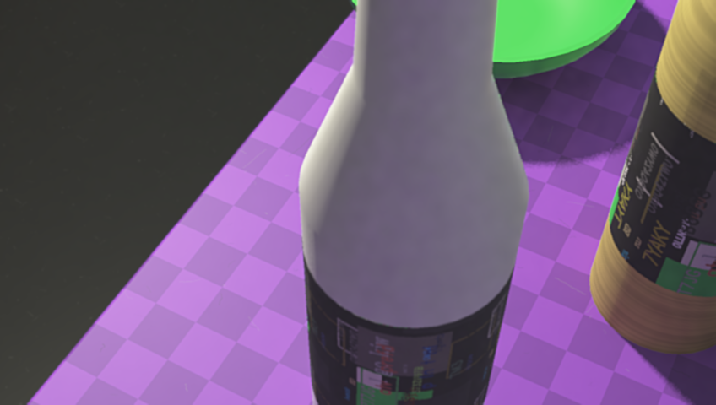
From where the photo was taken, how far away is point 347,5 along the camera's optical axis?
6.482 ft

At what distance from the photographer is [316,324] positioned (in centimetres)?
28.4

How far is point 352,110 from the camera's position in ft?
0.743

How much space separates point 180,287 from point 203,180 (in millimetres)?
1295

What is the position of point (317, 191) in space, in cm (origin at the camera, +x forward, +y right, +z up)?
(24.4, -1.0, 0.3)

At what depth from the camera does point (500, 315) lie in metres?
0.279

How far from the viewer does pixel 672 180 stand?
32.0cm

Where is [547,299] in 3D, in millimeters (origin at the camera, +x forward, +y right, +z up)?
(400, 77, -40)

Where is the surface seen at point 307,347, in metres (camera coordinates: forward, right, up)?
(0.385, -0.020, -0.057)

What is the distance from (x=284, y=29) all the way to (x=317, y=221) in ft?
5.649

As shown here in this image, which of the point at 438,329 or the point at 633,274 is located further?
the point at 633,274

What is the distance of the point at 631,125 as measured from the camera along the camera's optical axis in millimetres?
462

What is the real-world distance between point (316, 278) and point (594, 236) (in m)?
0.193

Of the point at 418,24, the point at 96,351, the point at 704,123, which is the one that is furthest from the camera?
the point at 96,351

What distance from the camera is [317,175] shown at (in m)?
0.244

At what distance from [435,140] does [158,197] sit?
148.1 cm

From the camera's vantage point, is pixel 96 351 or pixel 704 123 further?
pixel 96 351

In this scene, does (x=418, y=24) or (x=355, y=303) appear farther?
(x=355, y=303)

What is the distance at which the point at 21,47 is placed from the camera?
1.892 metres

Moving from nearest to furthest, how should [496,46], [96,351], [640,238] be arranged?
[640,238] < [96,351] < [496,46]

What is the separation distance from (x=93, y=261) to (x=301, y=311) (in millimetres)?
1244

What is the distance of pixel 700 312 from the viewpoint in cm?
36.1

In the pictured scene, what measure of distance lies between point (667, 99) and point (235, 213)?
19.5cm
